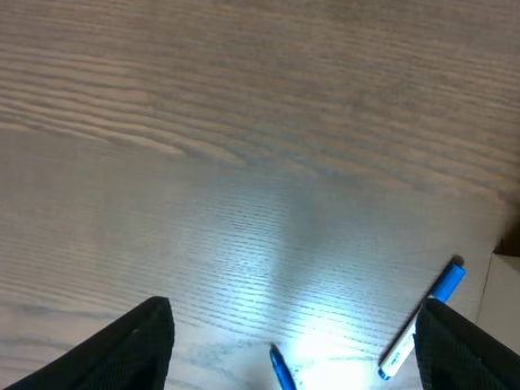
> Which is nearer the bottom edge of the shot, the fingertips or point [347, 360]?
Point [347, 360]
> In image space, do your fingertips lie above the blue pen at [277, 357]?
Yes
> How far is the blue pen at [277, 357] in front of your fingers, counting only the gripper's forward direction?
7.7 inches
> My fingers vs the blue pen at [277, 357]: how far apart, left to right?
Left: 0.5 inches
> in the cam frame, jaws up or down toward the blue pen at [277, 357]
Down
